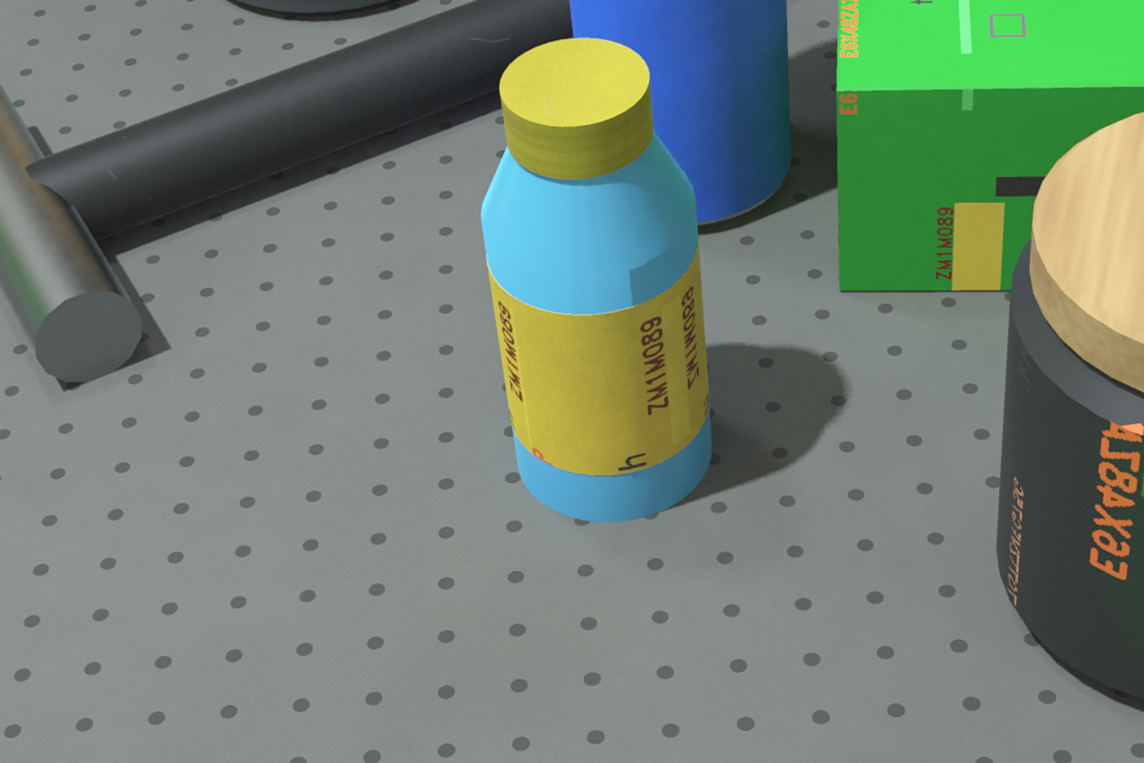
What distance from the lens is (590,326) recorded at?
0.466 m

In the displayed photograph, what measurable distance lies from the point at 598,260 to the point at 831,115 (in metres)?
0.172

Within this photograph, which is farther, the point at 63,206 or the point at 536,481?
the point at 63,206

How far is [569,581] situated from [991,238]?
0.134 meters

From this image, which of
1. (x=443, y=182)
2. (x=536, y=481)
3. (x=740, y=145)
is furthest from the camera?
(x=443, y=182)

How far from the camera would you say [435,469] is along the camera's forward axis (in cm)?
52.3

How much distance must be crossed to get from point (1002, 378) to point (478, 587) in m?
0.133

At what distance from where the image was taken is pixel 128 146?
58.4 cm

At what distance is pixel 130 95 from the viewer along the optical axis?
0.645 metres

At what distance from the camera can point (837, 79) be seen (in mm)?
517

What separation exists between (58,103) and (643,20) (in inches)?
7.78

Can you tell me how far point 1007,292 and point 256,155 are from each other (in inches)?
7.74

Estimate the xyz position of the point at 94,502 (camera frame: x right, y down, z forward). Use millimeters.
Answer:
(-111, 28, 526)

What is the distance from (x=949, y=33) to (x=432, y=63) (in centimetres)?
14.9

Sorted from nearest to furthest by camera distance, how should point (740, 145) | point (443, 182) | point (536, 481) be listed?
1. point (536, 481)
2. point (740, 145)
3. point (443, 182)

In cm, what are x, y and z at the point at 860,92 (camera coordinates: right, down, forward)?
(6.5, -6.5, 51.4)

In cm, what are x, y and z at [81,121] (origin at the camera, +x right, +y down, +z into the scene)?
(-13.8, -7.3, 63.7)

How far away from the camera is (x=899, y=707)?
18.16 inches

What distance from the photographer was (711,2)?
529 millimetres

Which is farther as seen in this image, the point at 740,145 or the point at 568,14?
the point at 568,14

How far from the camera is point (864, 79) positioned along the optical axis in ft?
1.692

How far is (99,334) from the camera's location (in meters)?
0.549
